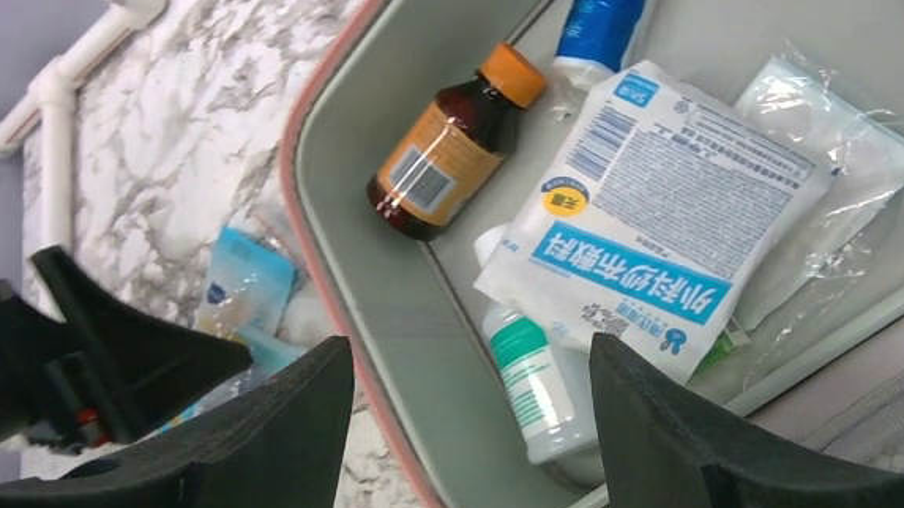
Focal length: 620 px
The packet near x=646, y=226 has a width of 86 mm.
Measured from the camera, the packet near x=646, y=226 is 228 mm away.
